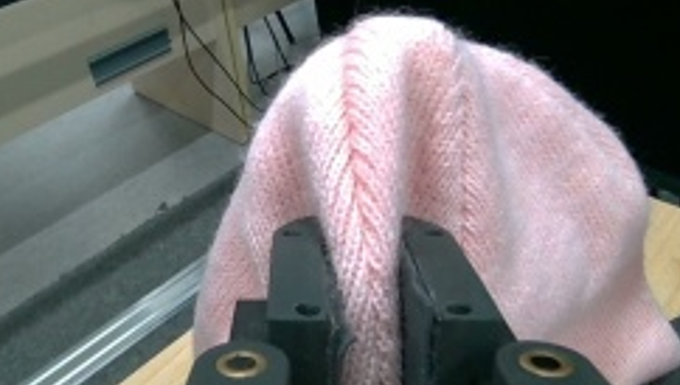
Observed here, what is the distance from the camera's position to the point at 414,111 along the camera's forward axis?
119 mm

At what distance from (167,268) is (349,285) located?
132.8 centimetres

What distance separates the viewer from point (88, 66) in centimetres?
131.4

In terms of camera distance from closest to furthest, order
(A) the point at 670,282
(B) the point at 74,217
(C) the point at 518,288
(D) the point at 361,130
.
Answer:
(D) the point at 361,130 → (C) the point at 518,288 → (A) the point at 670,282 → (B) the point at 74,217

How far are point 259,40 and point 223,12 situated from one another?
1.713 feet

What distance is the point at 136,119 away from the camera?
6.173 feet

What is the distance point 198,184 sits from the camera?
1600mm

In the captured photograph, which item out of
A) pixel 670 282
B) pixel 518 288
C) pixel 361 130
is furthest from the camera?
pixel 670 282

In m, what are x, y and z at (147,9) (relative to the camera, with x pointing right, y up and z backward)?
(-0.437, 0.412, -1.378)

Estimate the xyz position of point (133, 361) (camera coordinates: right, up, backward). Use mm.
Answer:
(-407, -332, -1156)

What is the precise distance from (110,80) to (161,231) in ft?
1.215

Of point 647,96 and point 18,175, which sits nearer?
point 647,96

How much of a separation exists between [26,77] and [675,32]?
122.4 centimetres

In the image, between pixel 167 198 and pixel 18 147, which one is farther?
pixel 18 147

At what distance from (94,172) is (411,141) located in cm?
169.8

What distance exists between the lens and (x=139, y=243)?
142.3 cm

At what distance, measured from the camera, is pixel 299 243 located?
3.86 inches

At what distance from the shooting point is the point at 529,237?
0.470 feet

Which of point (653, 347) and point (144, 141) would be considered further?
point (144, 141)

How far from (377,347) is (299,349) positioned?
0.056 ft

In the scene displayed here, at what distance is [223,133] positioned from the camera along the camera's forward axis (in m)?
1.788

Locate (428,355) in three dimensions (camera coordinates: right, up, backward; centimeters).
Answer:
(1.1, -2.1, -7.9)

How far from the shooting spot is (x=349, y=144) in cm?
10.4
